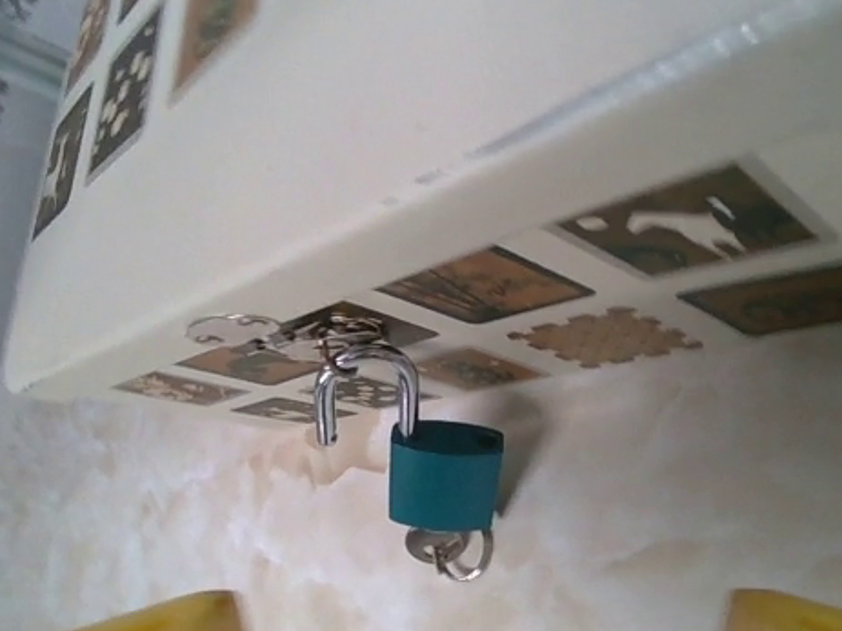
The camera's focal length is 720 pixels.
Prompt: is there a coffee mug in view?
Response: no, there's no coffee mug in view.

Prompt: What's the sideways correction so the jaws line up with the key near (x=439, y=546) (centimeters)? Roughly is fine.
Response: left: 1 cm

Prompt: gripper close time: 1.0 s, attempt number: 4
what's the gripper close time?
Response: 1.0 s

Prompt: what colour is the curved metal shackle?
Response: the shackle is shiny silver.

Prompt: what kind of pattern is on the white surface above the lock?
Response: it has rows of brown and dark picture tiles with pale shapes in them.

